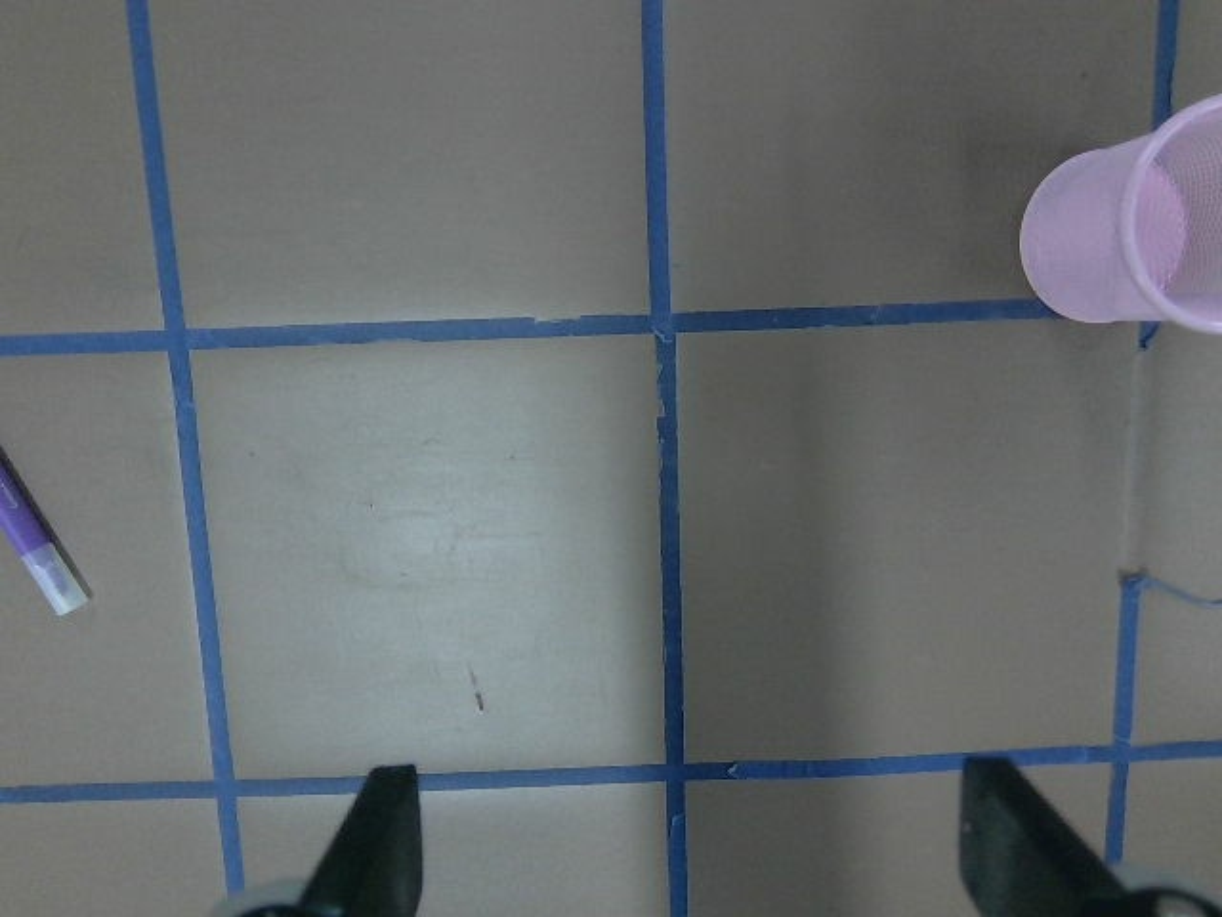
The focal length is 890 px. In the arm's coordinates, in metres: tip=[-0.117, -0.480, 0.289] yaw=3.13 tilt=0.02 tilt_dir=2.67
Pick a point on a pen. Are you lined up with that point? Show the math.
Pen: pixel (31, 543)
Spot straight below the gripper: (633, 503)
Gap right in the image ≈ -0.303 m
Gap up in the image ≈ -0.010 m
Image right, in the arm's axes = (cos(yaw), sin(yaw)) = (cos(3.13), sin(3.13)) = (-1.000, 0.012)
Image up, in the arm's axes = (-sin(yaw), cos(yaw)) = (-0.012, -1.000)
Move = gap right × image right + gap up × image up = -0.303 × (-1.000, 0.012) + (-0.010) × (-0.012, -1.000) = (0.303, 0.006) m
New position = tip + move = (-0.117, -0.480) + (0.303, 0.006) = (0.186, -0.474) m
Distance to move = √(0.303² + 0.006²) = 0.303 m
Lined up (within 0.02 m)? 0.303 ≥ 0.02, so no
